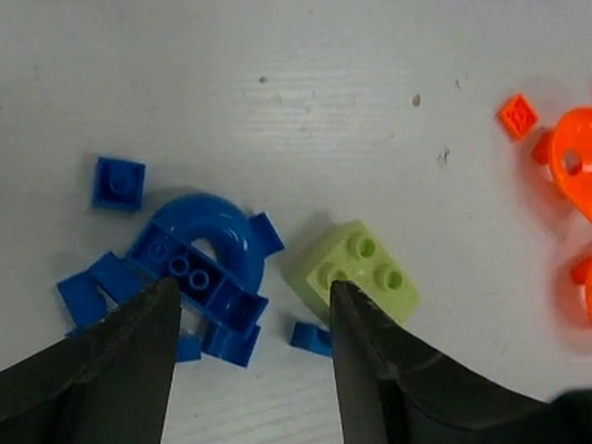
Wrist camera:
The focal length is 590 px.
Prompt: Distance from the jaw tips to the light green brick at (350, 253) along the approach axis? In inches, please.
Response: 1.8

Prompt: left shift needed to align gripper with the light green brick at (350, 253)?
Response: No.

